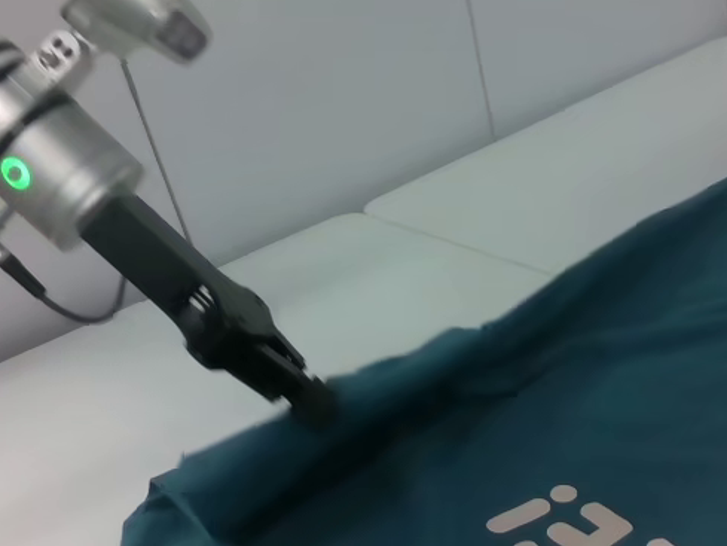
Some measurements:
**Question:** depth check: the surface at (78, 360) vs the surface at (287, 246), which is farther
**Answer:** My answer is the surface at (287, 246).

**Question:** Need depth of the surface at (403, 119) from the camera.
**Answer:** I'd say 1.004 m.

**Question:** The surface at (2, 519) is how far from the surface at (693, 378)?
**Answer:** 0.444 m

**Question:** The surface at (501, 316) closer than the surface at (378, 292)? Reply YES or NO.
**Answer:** YES.

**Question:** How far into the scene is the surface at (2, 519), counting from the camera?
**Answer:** Its depth is about 0.595 m.

